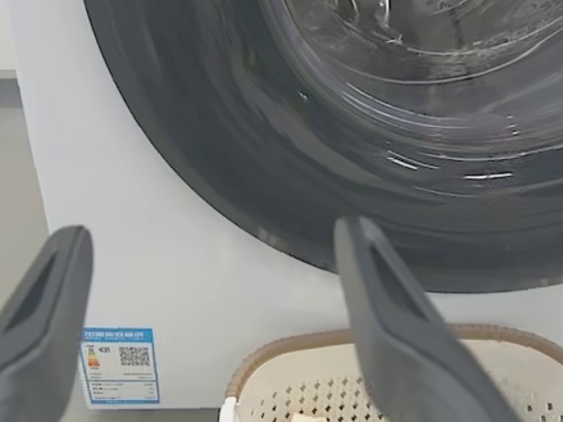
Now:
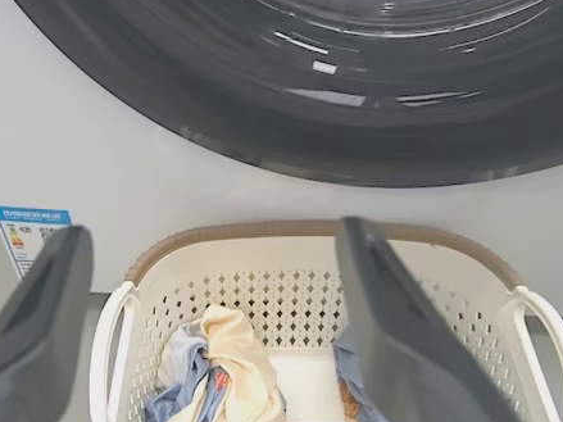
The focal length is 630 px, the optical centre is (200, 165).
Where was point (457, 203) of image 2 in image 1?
[521, 305]
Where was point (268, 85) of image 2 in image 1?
[372, 206]
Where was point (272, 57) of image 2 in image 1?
[376, 181]
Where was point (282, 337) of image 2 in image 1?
out of view
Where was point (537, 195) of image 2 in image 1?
out of view
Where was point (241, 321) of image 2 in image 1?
out of view
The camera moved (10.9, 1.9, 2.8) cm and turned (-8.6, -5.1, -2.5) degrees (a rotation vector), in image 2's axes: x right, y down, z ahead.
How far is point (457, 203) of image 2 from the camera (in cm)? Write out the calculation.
Match in image 1: (521, 305)
Lens distortion: small
With the camera's turn undone = (521, 305) rotated by (8.6, 5.1, 2.5) degrees = (582, 228)
Parallax in x = 582 - 457 = 125 px
Pixels from centre = 582 - 200 = 382 px
Depth = (focal length * move right - pixels from centre * move ahead) / parallax = (630 * 10.9 - 382 * 2.8) / 125 = (6867 - 1069.6) / 125 = 5797.4 / 125 = 46.4 cm
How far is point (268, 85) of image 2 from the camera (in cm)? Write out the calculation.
Match in image 1: (372, 206)
Lens distortion: small
With the camera's turn undone = (372, 206) rotated by (8.6, 5.1, 2.5) degrees = (434, 120)
Parallax in x = 434 - 268 = 166 px
Pixels from centre = 434 - 200 = 234 px
Depth = (focal length * move right - pixels from centre * move ahead) / parallax = (630 * 10.9 - 234 * 2.8) / 166 = (6867 - 655.2) / 166 = 6211.8 / 166 = 37.4 cm
